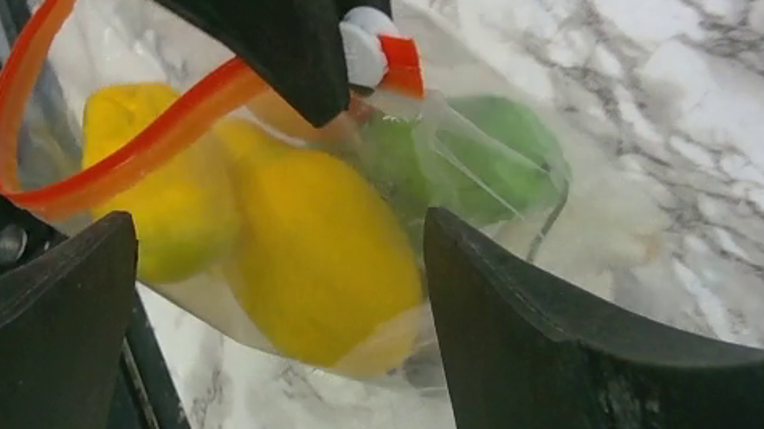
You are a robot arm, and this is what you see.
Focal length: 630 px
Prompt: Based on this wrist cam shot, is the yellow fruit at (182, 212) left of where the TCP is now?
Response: Yep

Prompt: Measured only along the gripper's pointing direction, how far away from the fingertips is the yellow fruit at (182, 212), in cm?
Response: 2.0 centimetres

